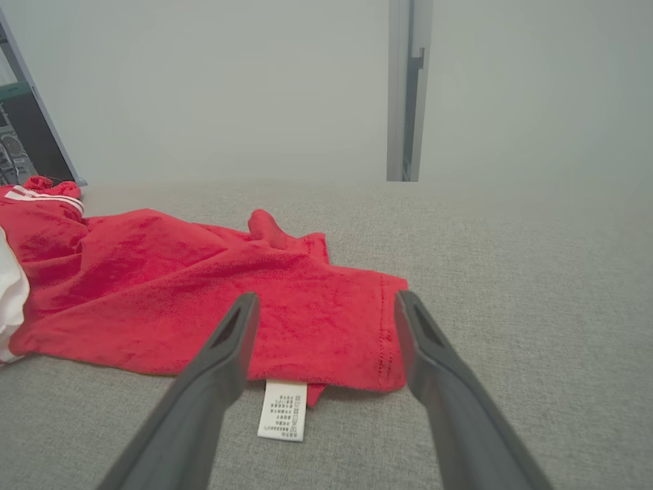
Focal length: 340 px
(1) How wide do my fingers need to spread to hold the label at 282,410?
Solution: 2.3 centimeters
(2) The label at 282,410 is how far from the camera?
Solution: 17.3 centimeters
